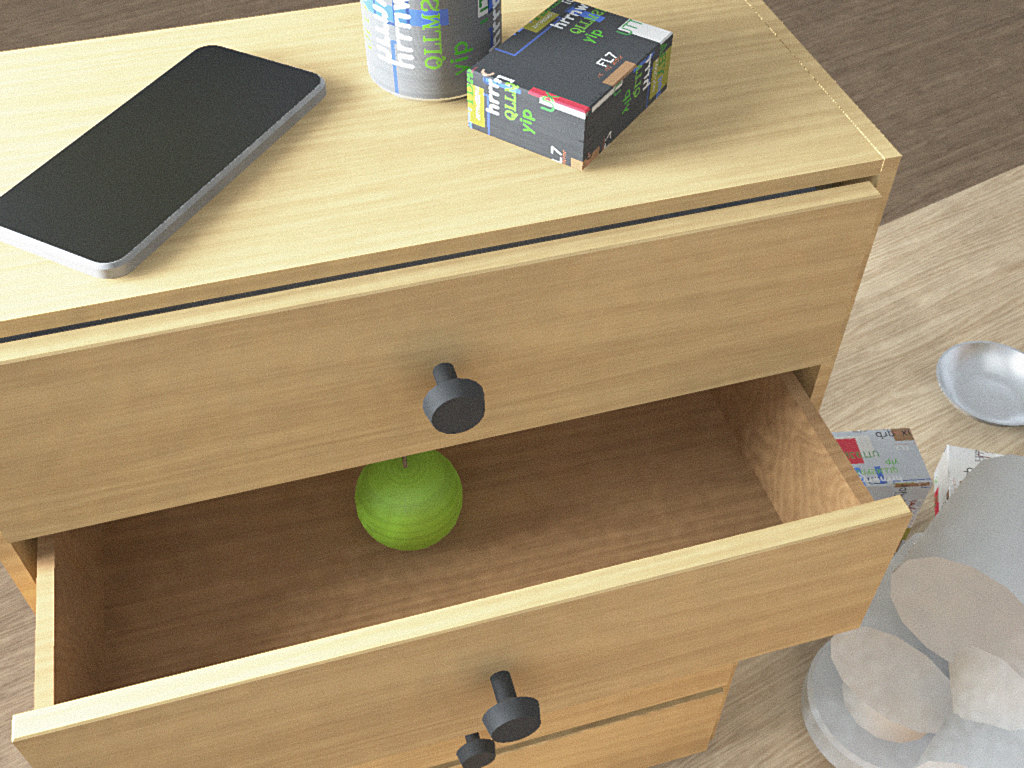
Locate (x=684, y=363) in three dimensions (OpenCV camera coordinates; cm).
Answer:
(8.5, -1.0, 52.3)

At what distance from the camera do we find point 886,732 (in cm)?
88.5

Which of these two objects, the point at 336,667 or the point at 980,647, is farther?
the point at 980,647

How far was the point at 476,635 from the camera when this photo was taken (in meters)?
0.474

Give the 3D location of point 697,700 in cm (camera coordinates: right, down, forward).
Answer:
(14.5, 24.7, 83.0)

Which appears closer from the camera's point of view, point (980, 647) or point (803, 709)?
point (980, 647)

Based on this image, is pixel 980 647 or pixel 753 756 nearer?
pixel 980 647

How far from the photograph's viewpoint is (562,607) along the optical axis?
478 millimetres

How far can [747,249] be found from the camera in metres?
0.477

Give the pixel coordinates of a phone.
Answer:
(155, 160)

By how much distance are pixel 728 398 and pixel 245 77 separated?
0.350 metres

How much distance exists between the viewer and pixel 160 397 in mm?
442

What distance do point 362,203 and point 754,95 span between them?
19.9 centimetres

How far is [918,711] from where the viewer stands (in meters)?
0.805

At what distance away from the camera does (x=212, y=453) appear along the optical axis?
47.5 centimetres

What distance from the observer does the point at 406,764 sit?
0.766 m

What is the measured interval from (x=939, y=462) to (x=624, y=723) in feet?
1.627

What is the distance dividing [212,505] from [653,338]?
300mm
